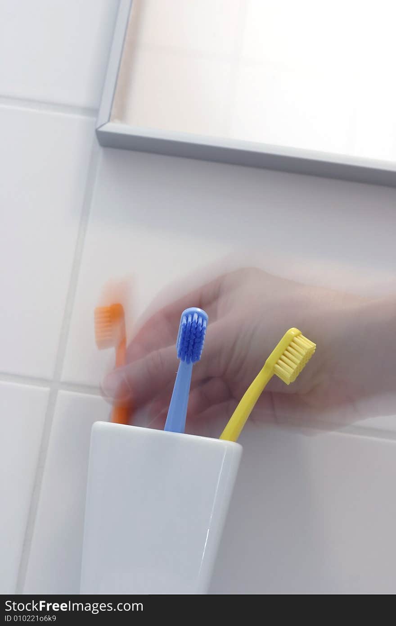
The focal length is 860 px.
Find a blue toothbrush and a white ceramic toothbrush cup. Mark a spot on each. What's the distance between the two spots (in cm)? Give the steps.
Blue toothbrush: pixel (185, 365), depth ≈ 42.2 cm
White ceramic toothbrush cup: pixel (155, 510), depth ≈ 42.3 cm
Gap across the image ≈ 7.3 cm
Depth gap = 42.3 − 42.2 = 0.1 cm
Total distance = √(gap across the image² + depth gap²) = √(7.3² + 0.1²) = 7.3 cm
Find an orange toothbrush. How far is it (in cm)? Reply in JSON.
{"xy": [114, 340], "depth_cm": 49.9}
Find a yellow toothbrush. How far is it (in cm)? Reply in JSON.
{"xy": [274, 364], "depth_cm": 43.9}
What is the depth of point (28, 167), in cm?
53.4
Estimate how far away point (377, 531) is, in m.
0.48
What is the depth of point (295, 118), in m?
0.53
